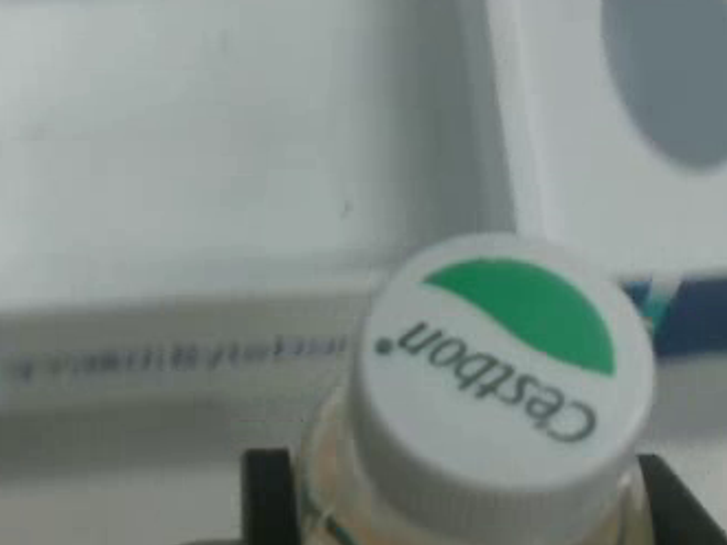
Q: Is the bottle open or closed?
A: The bottle is closed, with its cap in place.
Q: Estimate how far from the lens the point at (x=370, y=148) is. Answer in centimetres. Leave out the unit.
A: 47.4
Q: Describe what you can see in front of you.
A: A bottle with a white screw cap is close to you at the bottom of the view, with black parts on either side of it, probably your gripper's fingers. Behind it are blurry pale surfaces, including a white box-like object with a raised edge and some unreadable lettering. At the right there is a white surface with a grey rounded shape and a patch of dark blue and teal.
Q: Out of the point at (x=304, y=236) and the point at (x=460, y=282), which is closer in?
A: point at (x=460, y=282)
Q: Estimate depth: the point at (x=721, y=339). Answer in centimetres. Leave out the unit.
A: 41.7
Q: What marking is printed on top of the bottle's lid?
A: It has the word "Cestbon" in dark letters, upside down from your view, beside a green curved shape.
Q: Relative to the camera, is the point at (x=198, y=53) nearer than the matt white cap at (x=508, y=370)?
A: No
